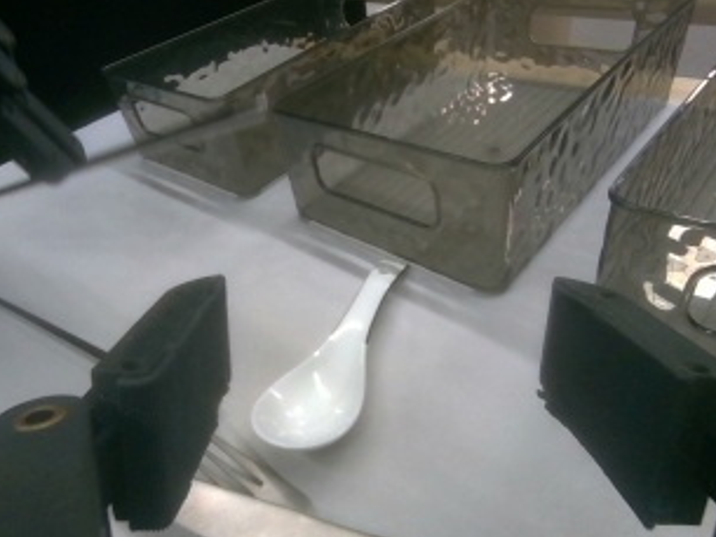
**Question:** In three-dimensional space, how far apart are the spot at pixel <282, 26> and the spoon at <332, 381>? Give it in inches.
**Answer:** 16.5 inches

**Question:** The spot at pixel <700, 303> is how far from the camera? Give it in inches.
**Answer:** 9.2 inches

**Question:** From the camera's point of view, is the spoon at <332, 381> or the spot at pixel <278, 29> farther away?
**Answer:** The spot at pixel <278, 29>

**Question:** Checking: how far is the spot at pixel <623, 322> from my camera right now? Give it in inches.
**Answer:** 3.2 inches

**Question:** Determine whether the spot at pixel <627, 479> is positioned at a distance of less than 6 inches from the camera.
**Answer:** Yep

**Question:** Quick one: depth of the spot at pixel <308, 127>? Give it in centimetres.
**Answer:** 27.6 centimetres

